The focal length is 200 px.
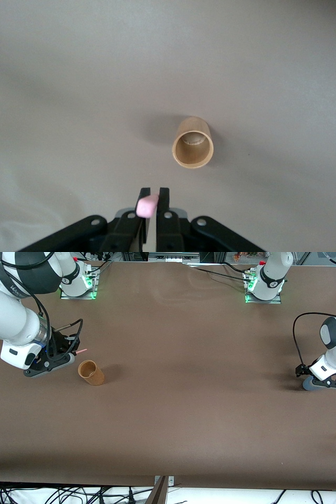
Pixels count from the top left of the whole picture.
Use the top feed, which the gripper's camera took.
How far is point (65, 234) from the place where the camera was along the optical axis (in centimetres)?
9.7

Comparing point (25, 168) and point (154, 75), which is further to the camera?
point (25, 168)

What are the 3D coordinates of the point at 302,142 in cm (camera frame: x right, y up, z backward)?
(32.5, -3.8, -49.1)

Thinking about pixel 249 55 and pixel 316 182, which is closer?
pixel 249 55

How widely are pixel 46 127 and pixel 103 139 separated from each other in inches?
6.85

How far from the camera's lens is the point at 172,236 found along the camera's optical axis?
93 millimetres

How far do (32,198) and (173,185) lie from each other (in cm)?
46.8

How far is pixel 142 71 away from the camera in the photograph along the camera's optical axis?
494mm

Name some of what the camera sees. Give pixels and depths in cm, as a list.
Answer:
- chopstick [148, 206]: 12.6 cm
- tan cup [193, 143]: 50.2 cm

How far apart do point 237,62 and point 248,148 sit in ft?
0.705

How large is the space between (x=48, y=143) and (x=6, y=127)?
13.7 centimetres

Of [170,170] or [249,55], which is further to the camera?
[170,170]

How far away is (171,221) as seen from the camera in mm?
113

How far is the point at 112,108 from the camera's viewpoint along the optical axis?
0.530 m

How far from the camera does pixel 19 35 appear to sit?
505mm

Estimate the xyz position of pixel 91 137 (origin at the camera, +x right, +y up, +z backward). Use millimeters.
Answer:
(-215, -31, -562)

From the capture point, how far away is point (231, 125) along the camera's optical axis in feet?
1.650

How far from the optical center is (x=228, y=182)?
547 millimetres
